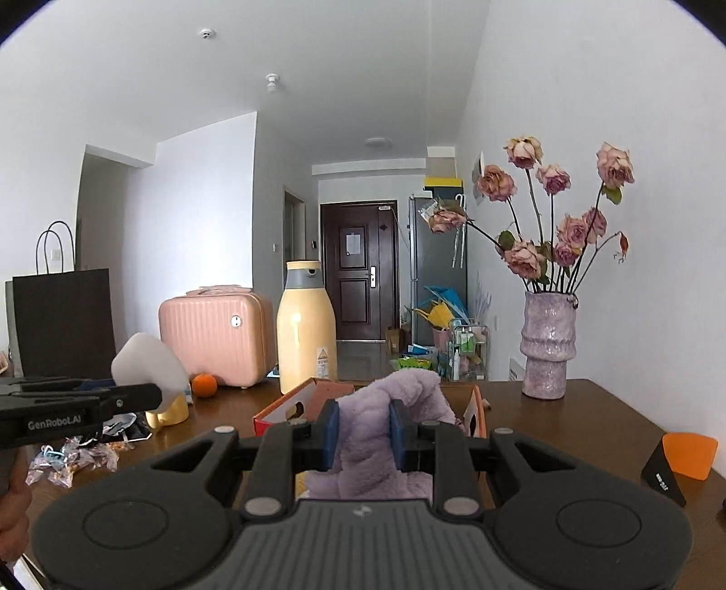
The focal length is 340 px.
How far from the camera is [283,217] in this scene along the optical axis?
3.731 meters

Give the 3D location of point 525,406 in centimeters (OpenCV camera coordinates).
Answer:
(34.0, 16.6, 64.6)

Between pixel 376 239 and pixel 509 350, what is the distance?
11.511 ft

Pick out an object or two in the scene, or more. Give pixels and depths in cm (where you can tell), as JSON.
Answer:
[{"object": "mug", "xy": [170, 410]}, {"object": "box", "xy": [290, 406], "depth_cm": 56.2}, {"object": "foam block", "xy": [145, 363], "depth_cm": 21.7}]

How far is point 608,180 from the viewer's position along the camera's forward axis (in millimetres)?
437

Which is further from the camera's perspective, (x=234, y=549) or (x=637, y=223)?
(x=637, y=223)

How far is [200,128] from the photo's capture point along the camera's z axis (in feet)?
9.100

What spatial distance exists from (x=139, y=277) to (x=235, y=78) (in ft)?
7.654

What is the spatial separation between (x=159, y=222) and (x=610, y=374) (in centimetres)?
381.9

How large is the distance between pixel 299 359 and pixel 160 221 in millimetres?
3244

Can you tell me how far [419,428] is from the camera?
0.329 feet

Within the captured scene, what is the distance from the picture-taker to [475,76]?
186.6 centimetres

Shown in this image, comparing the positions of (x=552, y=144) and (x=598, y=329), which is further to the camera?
(x=552, y=144)

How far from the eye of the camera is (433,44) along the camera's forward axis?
159.8 centimetres

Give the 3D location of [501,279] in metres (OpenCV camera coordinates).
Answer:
(0.806, -0.284, 1.869)

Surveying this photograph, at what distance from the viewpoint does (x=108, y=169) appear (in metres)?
2.994

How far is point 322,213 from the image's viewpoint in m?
4.899

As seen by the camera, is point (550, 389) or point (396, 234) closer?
point (550, 389)
